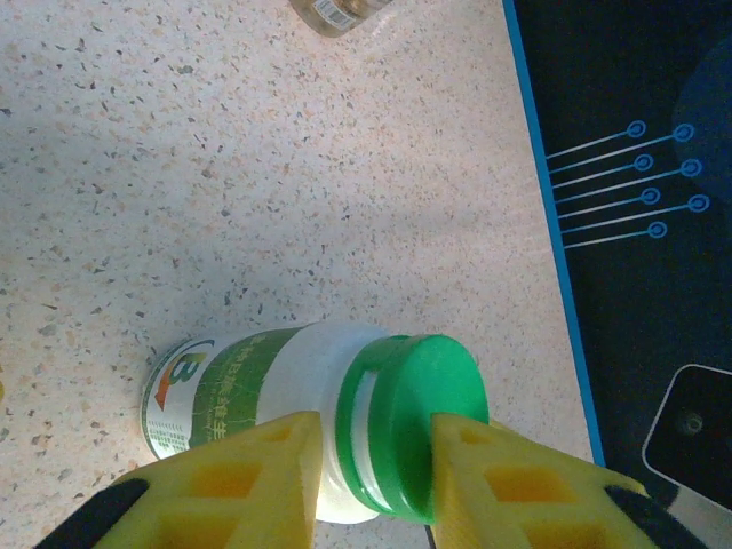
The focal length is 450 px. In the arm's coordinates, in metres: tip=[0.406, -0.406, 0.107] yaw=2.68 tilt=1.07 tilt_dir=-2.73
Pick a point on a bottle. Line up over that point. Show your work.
Bottle: pixel (252, 372)
Where the gripper would land: (372, 437)
Offset right in the image ≈ -0.005 m
Offset up in the image ≈ 0.014 m
Image right, in the arm's axes = (cos(yaw), sin(yaw)) = (cos(2.68), sin(2.68)) = (-0.895, 0.445)
Image up, in the arm's axes = (-sin(yaw), cos(yaw)) = (-0.445, -0.895)
Move = offset right × image right + offset up × image up = -0.005 × (-0.895, 0.445) + 0.014 × (-0.445, -0.895) = (-0.002, -0.015) m
Goal = tip + move = (0.406, -0.406) + (-0.002, -0.015) = (0.404, -0.421) m
Length of the move = √((-0.002)² + (-0.015)²) = 0.015 m
Lined up before the move (within 0.02 m)? 0.015 < 0.02, so yes
